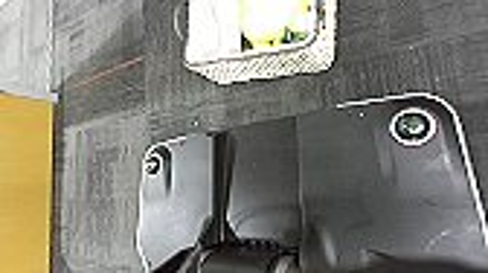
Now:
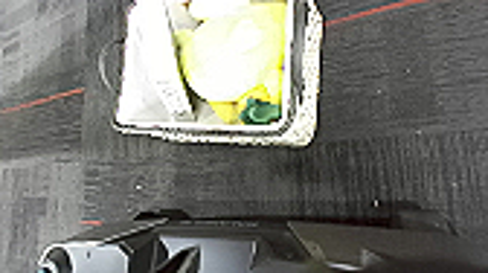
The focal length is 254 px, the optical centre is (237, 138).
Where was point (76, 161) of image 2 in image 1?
[141, 114]
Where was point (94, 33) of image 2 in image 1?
[151, 12]
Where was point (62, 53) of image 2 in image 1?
[123, 32]
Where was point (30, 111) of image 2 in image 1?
[97, 82]
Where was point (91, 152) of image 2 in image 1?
[153, 105]
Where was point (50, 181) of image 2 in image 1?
[119, 133]
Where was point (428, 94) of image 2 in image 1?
[417, 18]
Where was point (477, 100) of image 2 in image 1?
[453, 17]
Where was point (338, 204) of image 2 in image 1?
hidden
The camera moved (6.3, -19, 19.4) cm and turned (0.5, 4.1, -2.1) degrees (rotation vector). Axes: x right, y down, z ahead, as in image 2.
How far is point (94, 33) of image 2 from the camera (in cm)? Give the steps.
In image 1: (151, 12)
Lens distortion: small
Without the rotation = (151, 12) rotated by (-0.5, -4.1, 2.1) degrees = (135, 8)
Shift in x = 135 - 94 = 41 px
Pixels from centre = 135 - 237 = -102 px
Depth = (focal length * move right - pixels from centre * move ahead) / shift = (254 * 6.3 - (-102) * 19.4) / 41 = (1600.2 - (-1978.8)) / 41 = 3579 / 41 = 87.3 cm
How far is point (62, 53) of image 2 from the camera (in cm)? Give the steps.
In image 1: (123, 32)
Lens distortion: small
Without the rotation = (123, 32) rotated by (-0.5, -4.1, 2.1) degrees = (105, 26)
Shift in x = 105 - 62 = 43 px
Pixels from centre = 105 - 237 = -132 px
Depth = (focal length * move right - pixels from centre * move ahead) / shift = (254 * 6.3 - (-132) * 19.4) / 43 = (1600.2 - (-2560.8)) / 43 = 4161 / 43 = 96.8 cm
